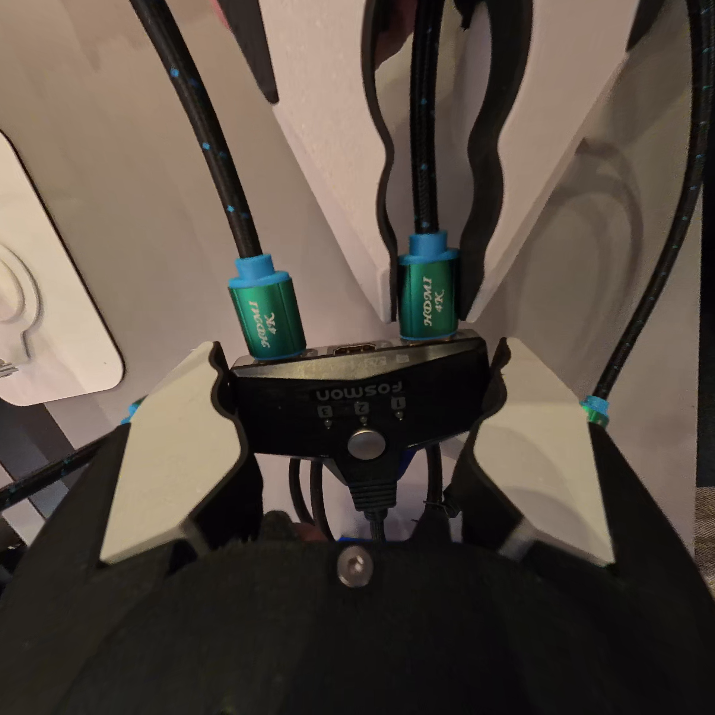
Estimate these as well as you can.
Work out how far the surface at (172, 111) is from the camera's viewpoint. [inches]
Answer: 8.2
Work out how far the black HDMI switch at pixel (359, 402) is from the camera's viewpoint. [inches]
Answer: 4.1
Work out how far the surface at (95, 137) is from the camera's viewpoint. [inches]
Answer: 8.7
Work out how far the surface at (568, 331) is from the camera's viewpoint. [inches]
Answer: 8.6
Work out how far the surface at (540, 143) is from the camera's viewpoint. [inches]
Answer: 2.6
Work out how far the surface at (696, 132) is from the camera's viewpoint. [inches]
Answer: 5.2
